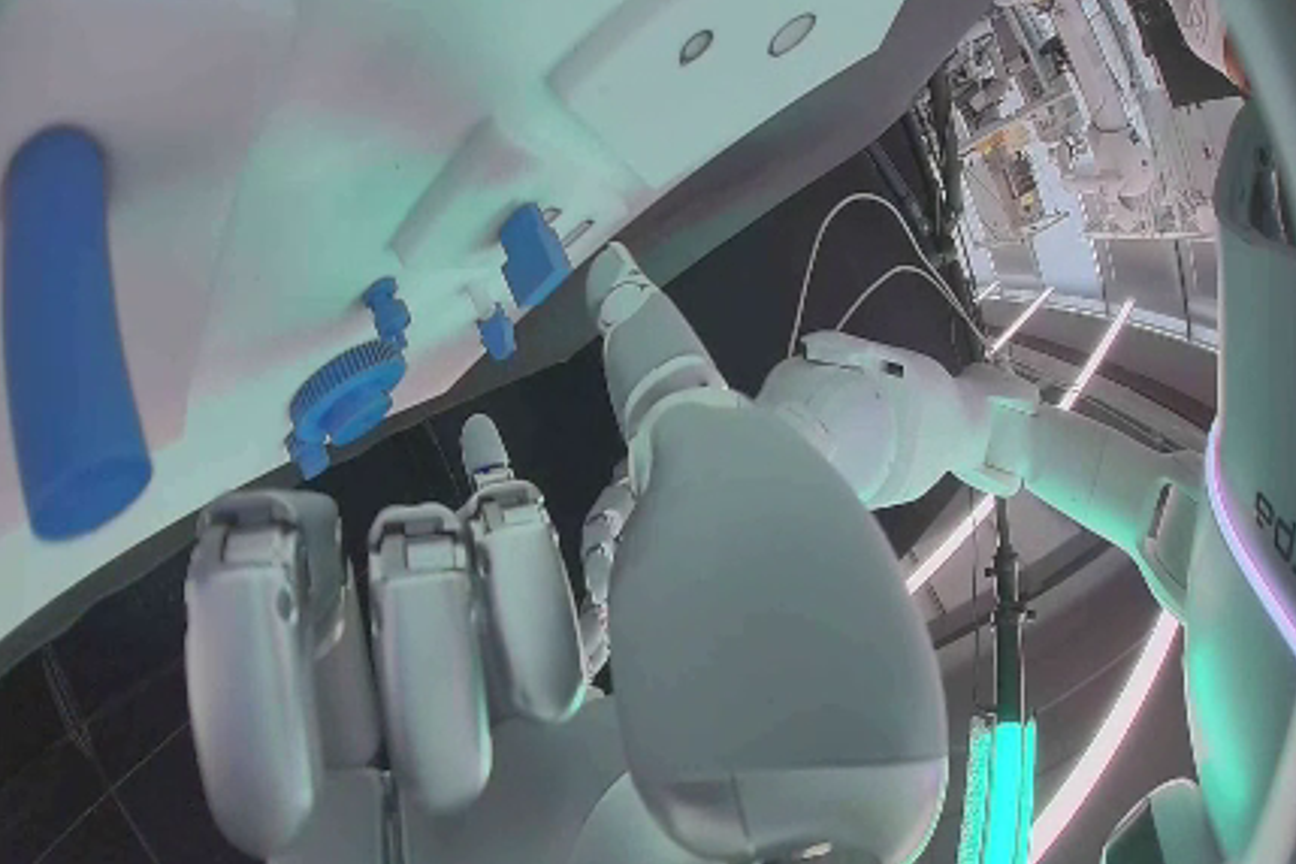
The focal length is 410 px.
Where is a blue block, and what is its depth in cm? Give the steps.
Location: (533, 267)
Edges: (505, 267), (556, 241)
Size in the image = sqrt((556 - 505)**2 + (267 - 241)**2) = 57 px
True size ~ 2.1 cm
Depth = focal length * true size / size in the image = 410 * 2.1 / 57 = 15.1 cm
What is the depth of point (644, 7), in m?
0.081
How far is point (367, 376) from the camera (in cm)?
16.7
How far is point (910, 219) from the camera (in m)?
0.522
